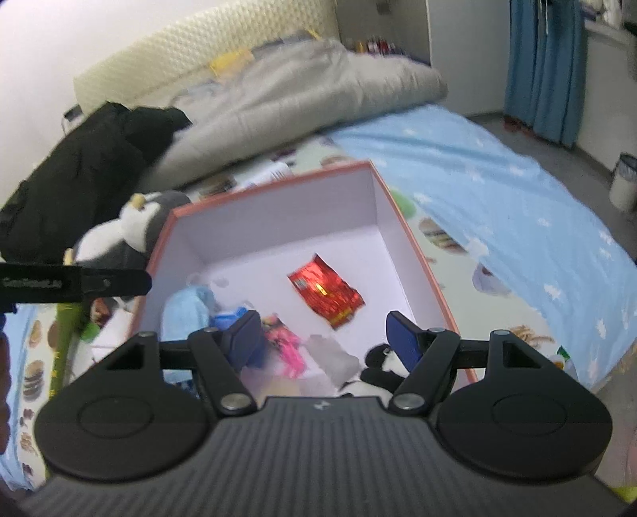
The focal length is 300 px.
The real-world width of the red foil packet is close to 5.6 centimetres.
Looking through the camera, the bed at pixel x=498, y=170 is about 50.6 centimetres away.
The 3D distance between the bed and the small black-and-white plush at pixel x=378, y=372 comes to 46.3 centimetres.
